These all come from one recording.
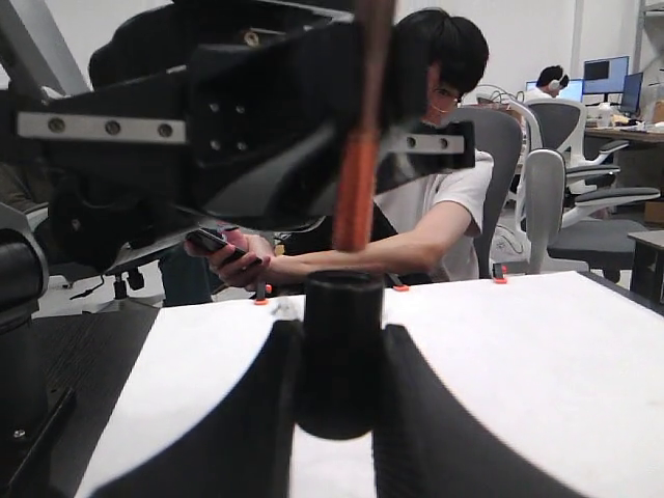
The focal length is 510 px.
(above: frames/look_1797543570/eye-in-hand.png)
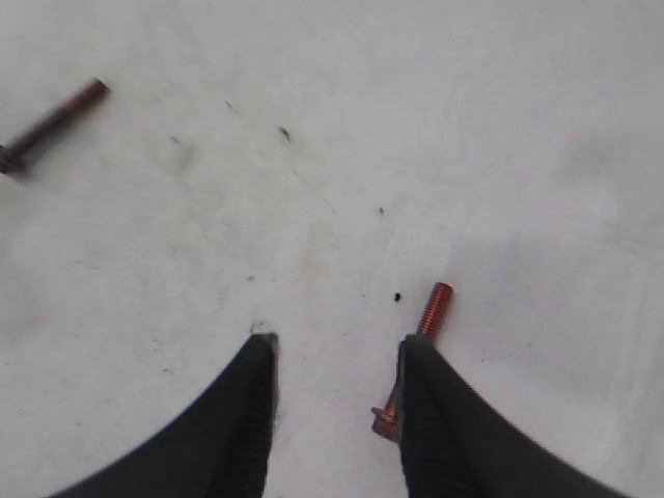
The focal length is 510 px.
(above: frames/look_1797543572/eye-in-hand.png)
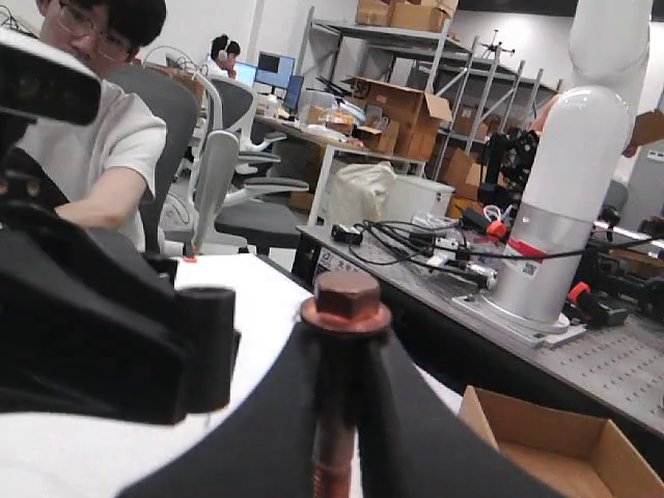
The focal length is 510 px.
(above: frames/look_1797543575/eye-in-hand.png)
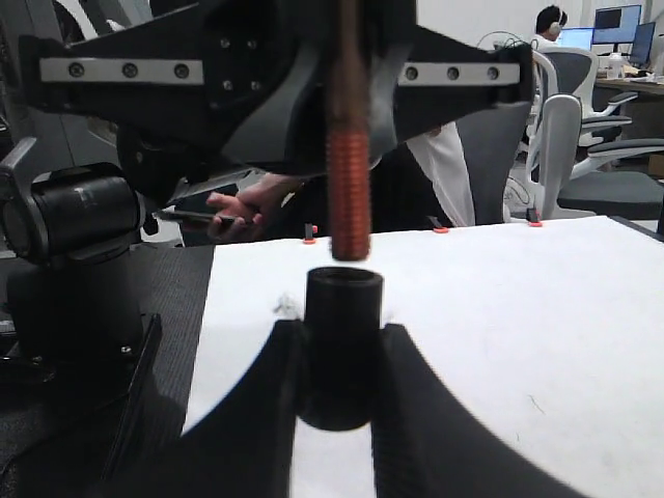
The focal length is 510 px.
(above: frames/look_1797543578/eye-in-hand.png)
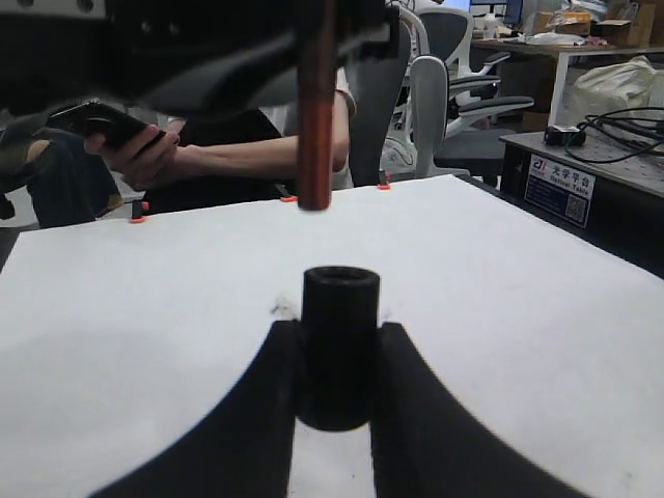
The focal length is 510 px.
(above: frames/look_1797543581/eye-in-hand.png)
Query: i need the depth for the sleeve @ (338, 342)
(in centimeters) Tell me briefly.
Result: The sleeve @ (338, 342) sits about 10.7 centimeters away.
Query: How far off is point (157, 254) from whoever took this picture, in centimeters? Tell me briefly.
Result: 55.2 centimeters, roughly.
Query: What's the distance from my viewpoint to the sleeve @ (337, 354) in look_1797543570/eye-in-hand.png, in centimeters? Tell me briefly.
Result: 10.3 centimeters.
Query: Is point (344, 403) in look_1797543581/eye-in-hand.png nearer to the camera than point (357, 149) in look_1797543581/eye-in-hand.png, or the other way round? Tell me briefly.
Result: Point (344, 403) in look_1797543581/eye-in-hand.png is in front.
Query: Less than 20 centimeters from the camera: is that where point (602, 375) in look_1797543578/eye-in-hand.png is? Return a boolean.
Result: False
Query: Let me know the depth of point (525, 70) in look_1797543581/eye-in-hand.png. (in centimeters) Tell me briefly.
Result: Close to 325.6 centimeters.
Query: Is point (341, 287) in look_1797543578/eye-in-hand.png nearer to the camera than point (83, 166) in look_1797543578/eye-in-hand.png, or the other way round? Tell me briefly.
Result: Point (341, 287) in look_1797543578/eye-in-hand.png, it seems.
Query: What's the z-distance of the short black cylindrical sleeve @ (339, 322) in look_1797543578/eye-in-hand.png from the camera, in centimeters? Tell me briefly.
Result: Looks like 10.8 centimeters.
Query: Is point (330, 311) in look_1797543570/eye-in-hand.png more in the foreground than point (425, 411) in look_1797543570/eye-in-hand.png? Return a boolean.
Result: False
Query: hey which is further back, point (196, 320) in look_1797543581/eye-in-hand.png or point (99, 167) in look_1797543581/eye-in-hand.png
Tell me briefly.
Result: Point (99, 167) in look_1797543581/eye-in-hand.png lies farther out.
